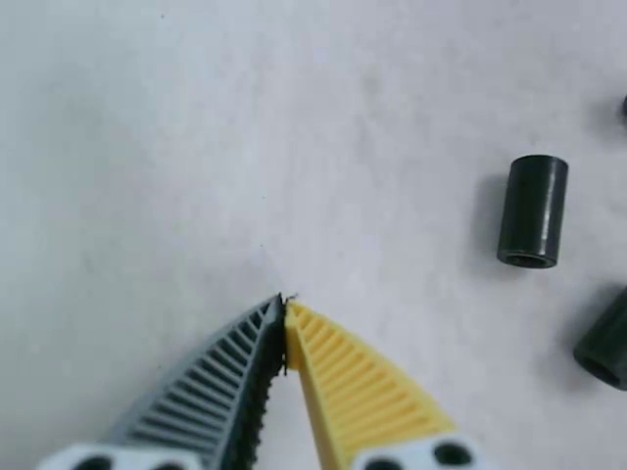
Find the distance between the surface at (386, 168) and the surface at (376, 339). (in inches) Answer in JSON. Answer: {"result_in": 2.6}
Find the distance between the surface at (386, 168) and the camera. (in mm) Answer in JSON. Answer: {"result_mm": 174}
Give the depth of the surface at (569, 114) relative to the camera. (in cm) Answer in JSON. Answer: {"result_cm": 17.1}
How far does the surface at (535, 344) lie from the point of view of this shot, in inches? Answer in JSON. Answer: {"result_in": 6.0}
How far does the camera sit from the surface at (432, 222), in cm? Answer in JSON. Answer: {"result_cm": 16.6}
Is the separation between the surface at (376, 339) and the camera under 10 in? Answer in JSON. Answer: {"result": true}
